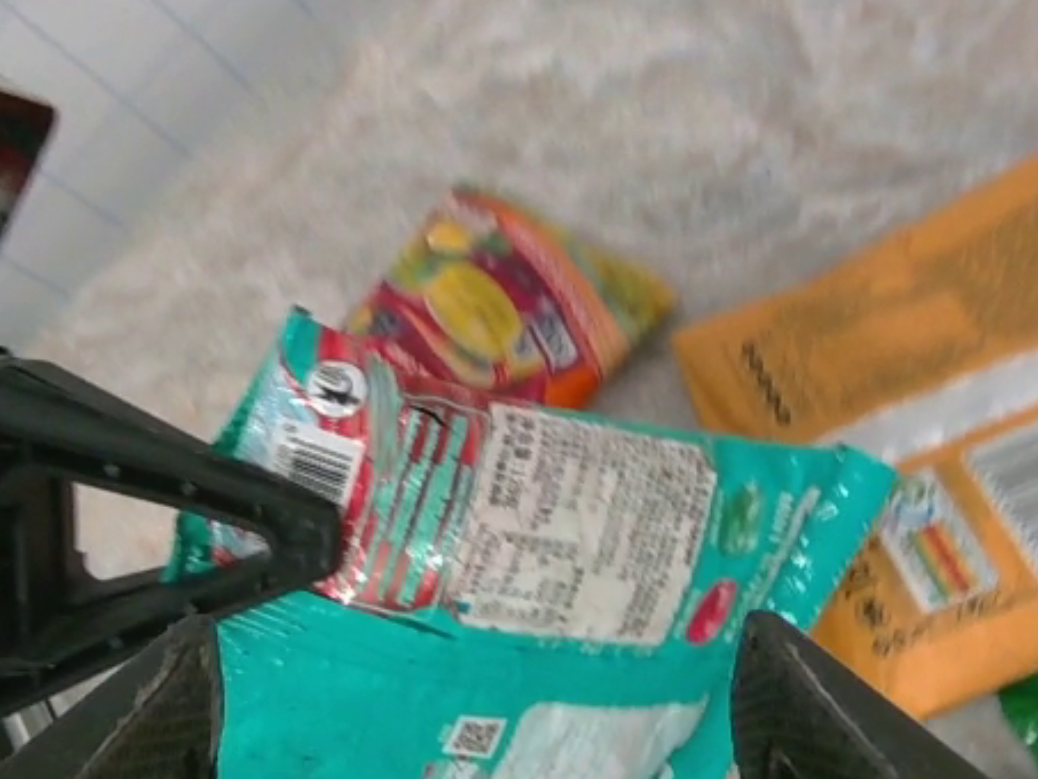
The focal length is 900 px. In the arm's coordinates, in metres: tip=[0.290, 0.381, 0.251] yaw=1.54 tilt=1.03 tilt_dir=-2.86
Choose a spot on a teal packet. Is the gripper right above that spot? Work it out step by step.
Teal packet: pixel (514, 654)
Going straight down, the gripper lands at: (830, 767)
Error right in the picture ~ -0.043 m
Error up in the picture ~ 0.019 m
Picture right, in the arm's axes = (cos(yaw), sin(yaw)) = (cos(1.54), sin(1.54)) = (0.031, 1.000)
Picture up, in the arm's axes = (-sin(yaw), cos(yaw)) = (-1.000, 0.031)
Move = error right * picture right + error up * picture up = -0.043 * (0.031, 1.000) + 0.019 * (-1.000, 0.031) = (-0.020, -0.042) m
Goal = tip + move = (0.290, 0.381) + (-0.020, -0.042) = (0.270, 0.339) m
Length of the move = sqrt((-0.020)**2 + (-0.042)**2) = 0.047 m
Lined up (within 0.02 m)? 0.047 >= 0.02, so no
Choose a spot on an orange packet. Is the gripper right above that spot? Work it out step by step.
Orange packet: pixel (1029, 541)
Going straight down, the gripper lands at: (830, 767)
Error right in the picture ~ 0.069 m
Error up in the picture ~ 0.055 m
Picture right, in the arm's axes = (cos(yaw), sin(yaw)) = (cos(1.54), sin(1.54)) = (0.031, 1.000)
Picture up, in the arm's axes = (-sin(yaw), cos(yaw)) = (-1.000, 0.031)
Move = error right * picture right + error up * picture up = 0.069 * (0.031, 1.000) + 0.055 * (-1.000, 0.031) = (-0.053, 0.071) m
Goal = tip + move = (0.290, 0.381) + (-0.053, 0.071) = (0.237, 0.452) m
Length of the move = sqrt((-0.053)**2 + 0.071**2) = 0.089 m
Lined up (within 0.02 m)? 0.089 >= 0.02, so no
